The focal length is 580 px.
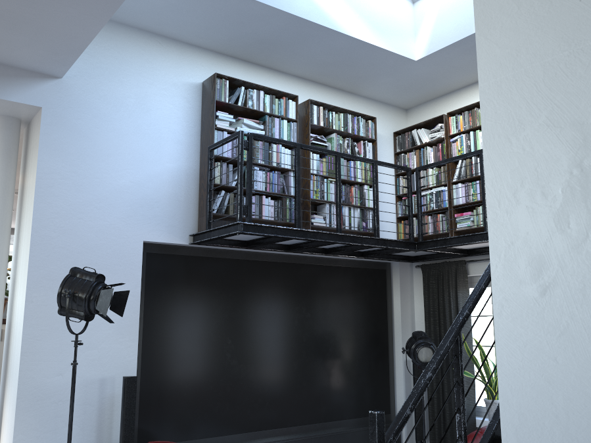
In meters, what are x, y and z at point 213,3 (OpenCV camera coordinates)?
(-0.74, -1.99, 5.28)

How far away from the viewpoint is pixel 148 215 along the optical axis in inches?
218

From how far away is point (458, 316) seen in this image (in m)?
2.43

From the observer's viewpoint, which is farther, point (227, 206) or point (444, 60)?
point (444, 60)

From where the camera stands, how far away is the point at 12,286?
5290mm

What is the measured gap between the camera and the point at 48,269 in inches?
195

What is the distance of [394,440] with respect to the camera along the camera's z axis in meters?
2.10

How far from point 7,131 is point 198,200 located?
183 cm

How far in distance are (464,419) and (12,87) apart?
14.8 feet

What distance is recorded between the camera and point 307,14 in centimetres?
557

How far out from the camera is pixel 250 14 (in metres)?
5.47

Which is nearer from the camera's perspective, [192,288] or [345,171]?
[192,288]

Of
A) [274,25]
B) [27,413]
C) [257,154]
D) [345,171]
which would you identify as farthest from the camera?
[345,171]

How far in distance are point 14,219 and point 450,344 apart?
10073 millimetres

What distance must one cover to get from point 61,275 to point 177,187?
4.49 feet

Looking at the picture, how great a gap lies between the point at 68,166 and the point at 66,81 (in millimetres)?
782

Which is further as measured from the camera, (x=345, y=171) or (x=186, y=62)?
(x=345, y=171)

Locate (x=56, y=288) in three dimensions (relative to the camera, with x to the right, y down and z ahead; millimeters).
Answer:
(-2021, 570, 4977)

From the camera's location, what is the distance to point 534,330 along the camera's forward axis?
1.13 metres

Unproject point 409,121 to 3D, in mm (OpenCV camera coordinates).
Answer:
(1548, -1355, 7877)

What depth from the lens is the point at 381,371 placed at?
23.5 feet

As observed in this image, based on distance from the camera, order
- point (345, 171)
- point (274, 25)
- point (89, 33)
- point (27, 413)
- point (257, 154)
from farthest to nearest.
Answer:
point (345, 171) → point (257, 154) → point (274, 25) → point (27, 413) → point (89, 33)

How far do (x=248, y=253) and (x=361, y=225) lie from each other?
1.42 meters
